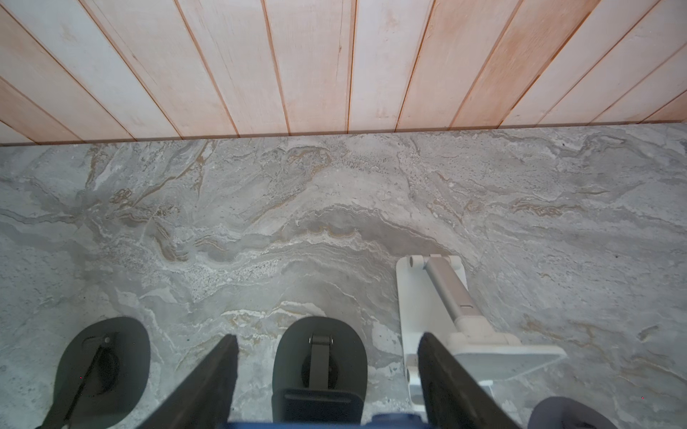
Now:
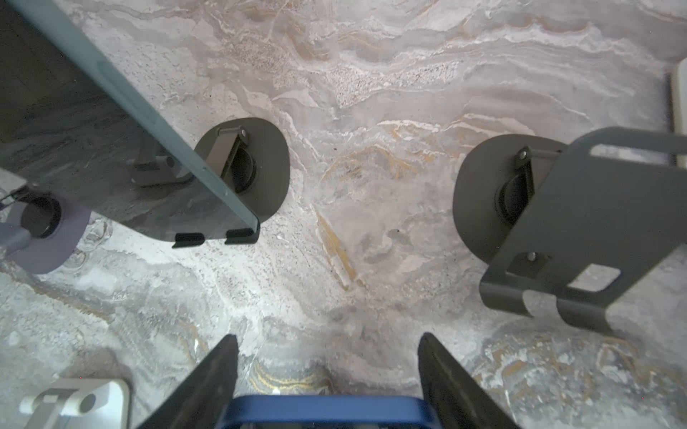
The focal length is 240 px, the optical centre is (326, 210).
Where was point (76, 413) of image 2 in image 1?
out of view
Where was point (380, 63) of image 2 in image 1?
[225, 262]
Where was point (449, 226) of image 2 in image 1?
[269, 399]
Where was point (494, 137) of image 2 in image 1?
[300, 319]
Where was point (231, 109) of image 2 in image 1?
[102, 310]
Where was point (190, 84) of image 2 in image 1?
[66, 287]
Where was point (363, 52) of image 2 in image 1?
[213, 253]
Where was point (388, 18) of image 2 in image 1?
[232, 225]
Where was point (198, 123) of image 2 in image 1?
[70, 325]
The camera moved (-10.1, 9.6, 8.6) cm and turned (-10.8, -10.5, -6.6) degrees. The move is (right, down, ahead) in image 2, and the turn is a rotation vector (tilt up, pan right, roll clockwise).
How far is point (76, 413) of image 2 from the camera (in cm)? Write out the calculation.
In image 1: out of view, so can't triangulate
Estimated depth ≈ 14.3 cm
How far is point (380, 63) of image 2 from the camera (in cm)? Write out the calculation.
In image 1: (225, 262)
Lens distortion: small, but non-square pixels can throw off triangulation
Estimated depth ≈ 18.1 cm
